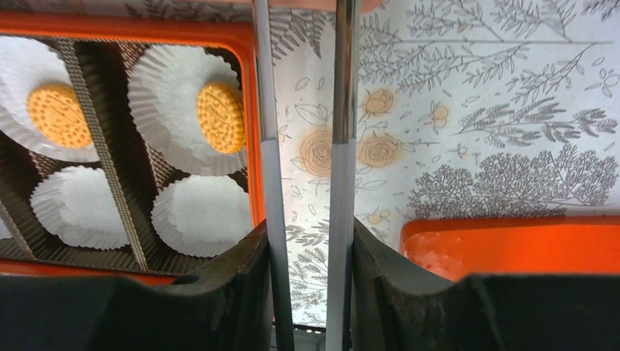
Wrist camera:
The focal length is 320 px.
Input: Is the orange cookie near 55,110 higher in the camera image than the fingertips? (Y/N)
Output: Y.
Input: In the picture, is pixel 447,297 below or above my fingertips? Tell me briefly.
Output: Pixel 447,297 appears below the fingertips in the picture.
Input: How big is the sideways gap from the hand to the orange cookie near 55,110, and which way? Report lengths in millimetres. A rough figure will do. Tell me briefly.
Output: 187 mm to the left, more or less.
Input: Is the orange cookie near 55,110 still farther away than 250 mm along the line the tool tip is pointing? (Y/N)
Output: N.
